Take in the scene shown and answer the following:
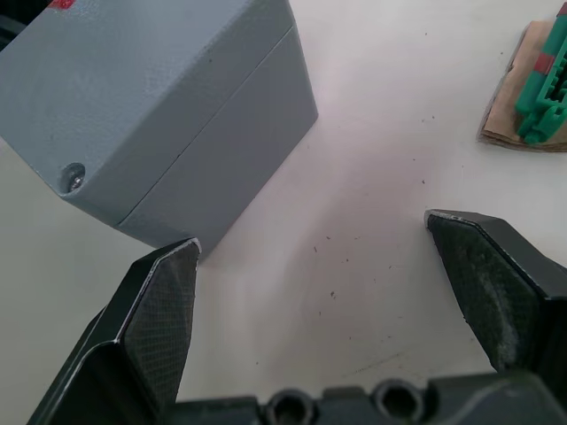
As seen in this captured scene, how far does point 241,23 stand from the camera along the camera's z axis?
0.078m

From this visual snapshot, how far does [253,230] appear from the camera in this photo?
118mm

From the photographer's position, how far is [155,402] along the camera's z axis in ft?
0.212

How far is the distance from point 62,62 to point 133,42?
0.020m

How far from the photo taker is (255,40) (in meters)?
0.084

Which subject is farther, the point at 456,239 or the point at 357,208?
the point at 357,208

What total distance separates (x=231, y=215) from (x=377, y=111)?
63mm

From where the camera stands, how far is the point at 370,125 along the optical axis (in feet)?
0.399

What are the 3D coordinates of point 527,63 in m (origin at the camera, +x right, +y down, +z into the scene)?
(0.081, -0.049, 0.114)

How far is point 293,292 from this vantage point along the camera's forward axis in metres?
0.106

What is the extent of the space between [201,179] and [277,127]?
0.031m

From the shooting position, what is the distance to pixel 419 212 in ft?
0.351

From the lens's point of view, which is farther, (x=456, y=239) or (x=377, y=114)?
(x=377, y=114)

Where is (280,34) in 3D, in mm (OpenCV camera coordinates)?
(-1, -45, 88)

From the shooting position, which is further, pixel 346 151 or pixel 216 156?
pixel 346 151

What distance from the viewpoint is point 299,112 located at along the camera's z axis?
4.52 inches
